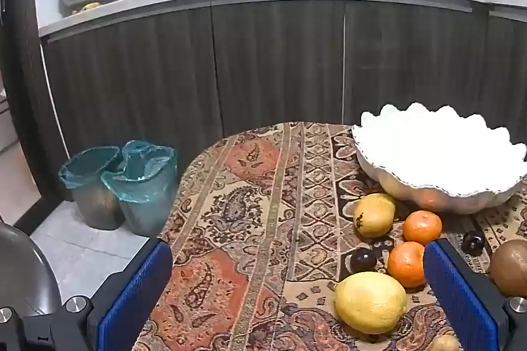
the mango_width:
5 centimetres.
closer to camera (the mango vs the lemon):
The lemon.
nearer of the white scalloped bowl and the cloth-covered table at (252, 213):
The cloth-covered table.
